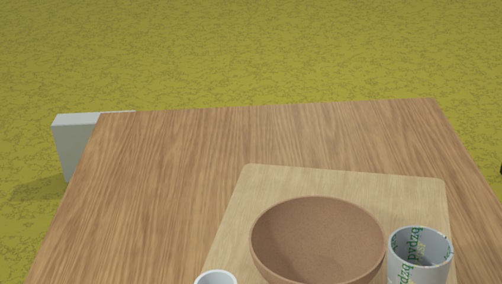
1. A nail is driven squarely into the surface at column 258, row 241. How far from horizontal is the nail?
25 degrees
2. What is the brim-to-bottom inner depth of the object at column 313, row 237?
8.4 cm
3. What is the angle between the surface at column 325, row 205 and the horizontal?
80 degrees
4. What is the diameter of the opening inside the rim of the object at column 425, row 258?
8.7 cm
